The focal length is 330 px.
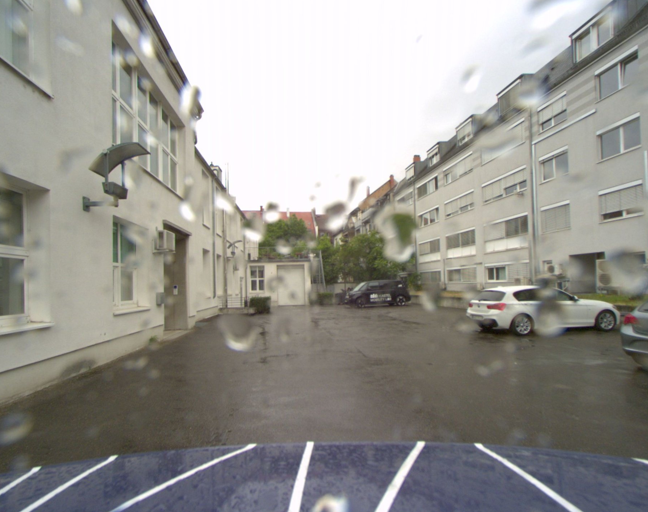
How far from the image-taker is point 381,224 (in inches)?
1817

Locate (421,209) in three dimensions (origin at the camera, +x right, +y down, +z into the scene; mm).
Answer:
(10305, -4773, 35544)

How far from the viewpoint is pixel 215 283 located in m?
17.4

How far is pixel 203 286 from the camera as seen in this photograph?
1665cm

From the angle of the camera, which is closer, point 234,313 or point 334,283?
point 234,313

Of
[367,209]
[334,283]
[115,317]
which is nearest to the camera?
[115,317]

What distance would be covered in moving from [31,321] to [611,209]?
22.4 meters

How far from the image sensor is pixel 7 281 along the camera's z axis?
194 inches

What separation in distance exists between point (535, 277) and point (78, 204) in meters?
23.4

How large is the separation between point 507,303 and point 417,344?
117 inches

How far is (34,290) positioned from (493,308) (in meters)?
10.7

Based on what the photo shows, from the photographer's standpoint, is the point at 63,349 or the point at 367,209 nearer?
the point at 63,349

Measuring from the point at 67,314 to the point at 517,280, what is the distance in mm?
23703

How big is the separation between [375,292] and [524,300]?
44.5 feet

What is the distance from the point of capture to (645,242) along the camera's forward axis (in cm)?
1532

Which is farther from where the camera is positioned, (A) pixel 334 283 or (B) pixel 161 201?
(A) pixel 334 283

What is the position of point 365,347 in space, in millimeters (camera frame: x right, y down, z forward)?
(1109, 2482, 8765)

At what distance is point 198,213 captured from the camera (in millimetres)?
15100

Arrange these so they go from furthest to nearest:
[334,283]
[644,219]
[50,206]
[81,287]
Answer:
[334,283] → [644,219] → [81,287] → [50,206]

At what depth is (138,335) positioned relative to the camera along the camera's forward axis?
305 inches

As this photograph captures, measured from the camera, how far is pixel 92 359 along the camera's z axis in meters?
6.02

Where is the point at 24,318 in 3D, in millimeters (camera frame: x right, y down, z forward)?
(-4649, 971, 4846)

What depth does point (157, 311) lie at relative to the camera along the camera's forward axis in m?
8.86
